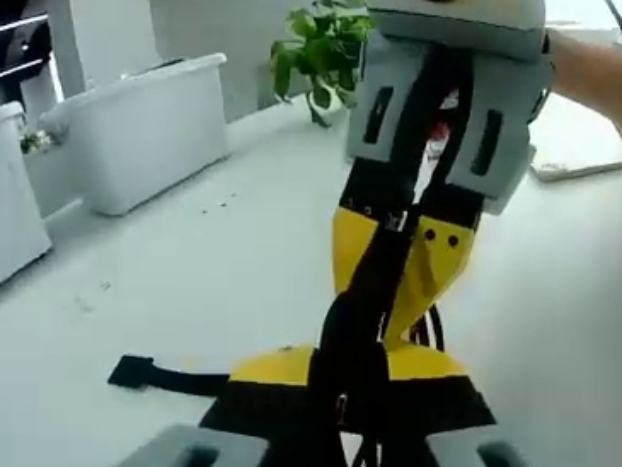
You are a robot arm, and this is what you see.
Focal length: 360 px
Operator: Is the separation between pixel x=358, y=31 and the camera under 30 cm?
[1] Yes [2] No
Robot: [2]
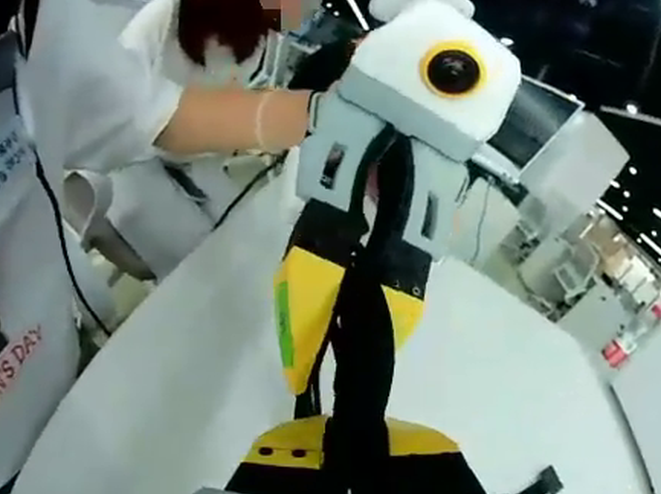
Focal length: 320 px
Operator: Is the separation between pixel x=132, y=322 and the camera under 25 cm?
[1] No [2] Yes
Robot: [2]
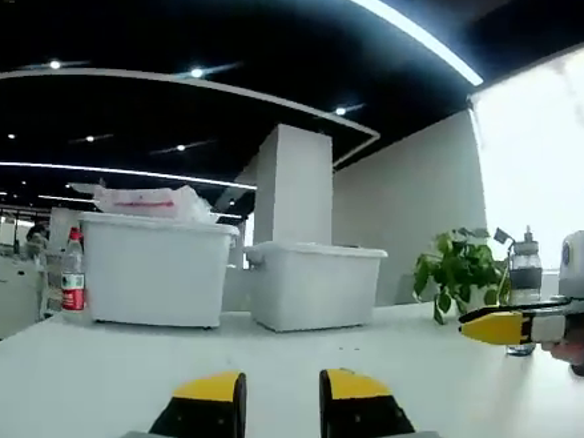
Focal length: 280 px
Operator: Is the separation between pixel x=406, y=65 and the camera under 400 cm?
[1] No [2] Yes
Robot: [2]
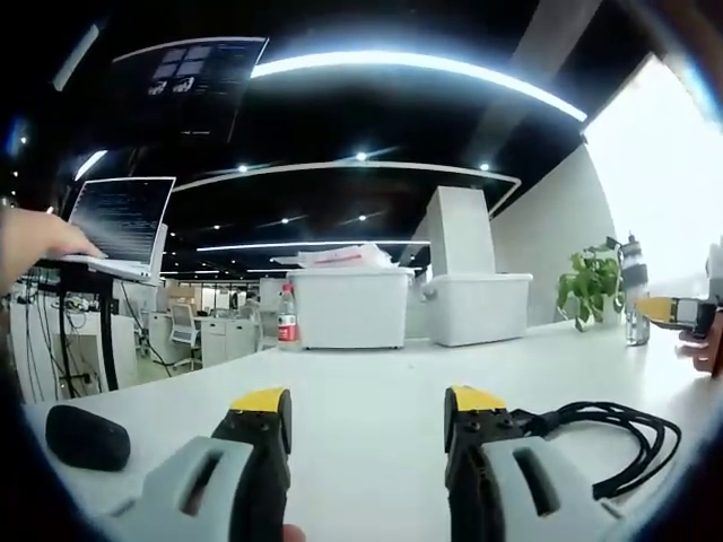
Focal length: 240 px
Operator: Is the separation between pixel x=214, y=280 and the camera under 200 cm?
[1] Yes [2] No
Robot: [2]
